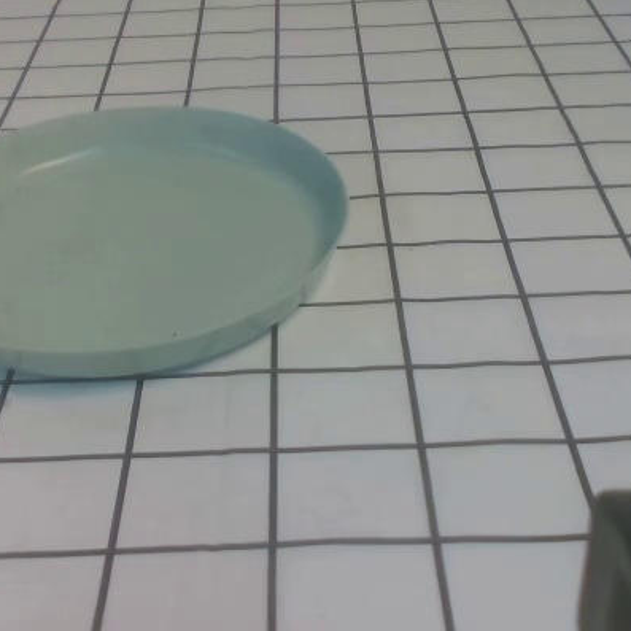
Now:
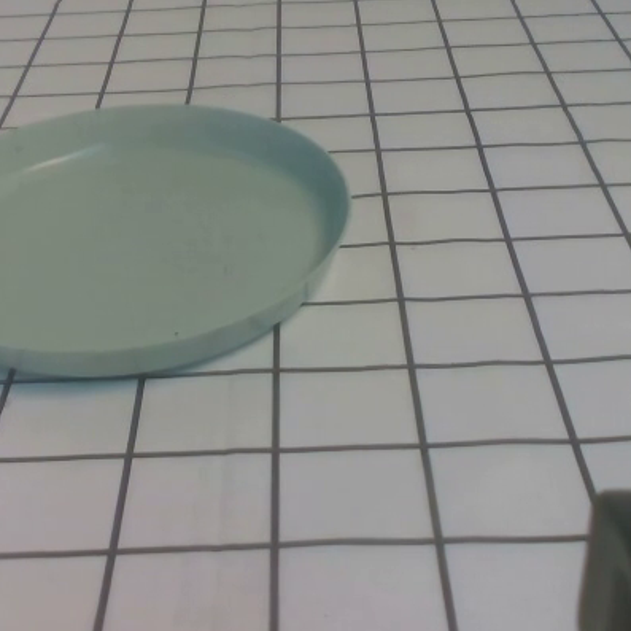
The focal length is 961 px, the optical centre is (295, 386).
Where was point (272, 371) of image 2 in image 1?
[270, 371]
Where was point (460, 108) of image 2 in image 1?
[457, 110]
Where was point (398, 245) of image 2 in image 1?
[395, 246]
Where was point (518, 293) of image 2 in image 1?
[515, 294]
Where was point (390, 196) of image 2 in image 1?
[387, 197]
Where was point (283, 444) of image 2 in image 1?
[281, 444]
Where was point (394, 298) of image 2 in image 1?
[392, 298]
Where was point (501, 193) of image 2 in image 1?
[498, 194]
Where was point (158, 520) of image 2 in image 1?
[156, 520]
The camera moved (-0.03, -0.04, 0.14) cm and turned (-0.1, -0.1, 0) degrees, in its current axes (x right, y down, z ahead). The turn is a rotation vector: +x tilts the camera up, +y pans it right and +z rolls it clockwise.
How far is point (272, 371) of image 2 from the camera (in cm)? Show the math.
Same point in image 1: (270, 371)
Lens distortion: small
Without the rotation = (270, 371) rotated by (0.1, 0.1, 0) degrees = (272, 369)
Parallax in y = 369 − 371 = -2 px, too small to triangulate
Estimated depth ≈ 36.2 cm
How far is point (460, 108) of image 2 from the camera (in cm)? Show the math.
Same point in image 1: (457, 110)
Lens distortion: small
Without the rotation = (457, 110) rotated by (0.1, 0.1, 0) degrees = (459, 108)
Parallax in x = 459 − 460 = -1 px, too small to triangulate
Estimated depth ≈ 52.3 cm
